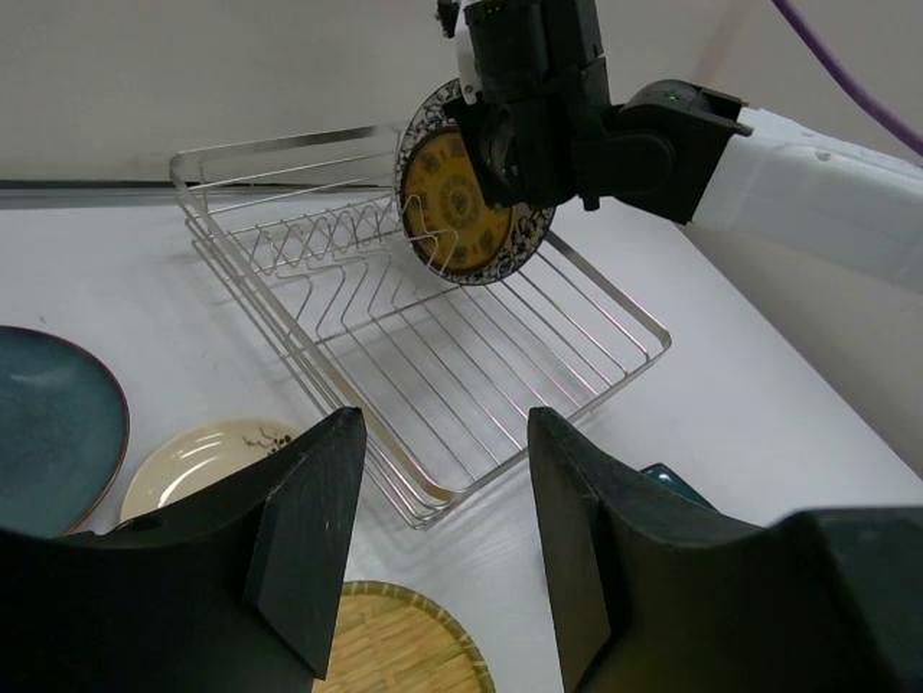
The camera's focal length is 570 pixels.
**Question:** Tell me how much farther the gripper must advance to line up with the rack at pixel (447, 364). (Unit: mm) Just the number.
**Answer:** 274

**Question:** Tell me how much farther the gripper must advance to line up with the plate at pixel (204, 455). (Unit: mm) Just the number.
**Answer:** 127

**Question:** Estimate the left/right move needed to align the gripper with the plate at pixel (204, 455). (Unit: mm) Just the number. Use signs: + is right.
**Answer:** -192

